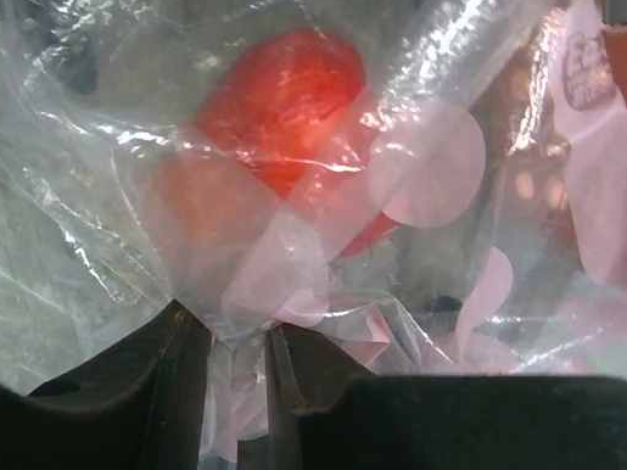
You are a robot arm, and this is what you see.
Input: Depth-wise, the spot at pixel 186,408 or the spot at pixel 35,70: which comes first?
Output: the spot at pixel 186,408
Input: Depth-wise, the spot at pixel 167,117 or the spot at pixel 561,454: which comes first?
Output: the spot at pixel 561,454
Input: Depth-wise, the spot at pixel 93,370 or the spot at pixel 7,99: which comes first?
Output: the spot at pixel 93,370
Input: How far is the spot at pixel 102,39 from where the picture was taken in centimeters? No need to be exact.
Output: about 15 centimeters
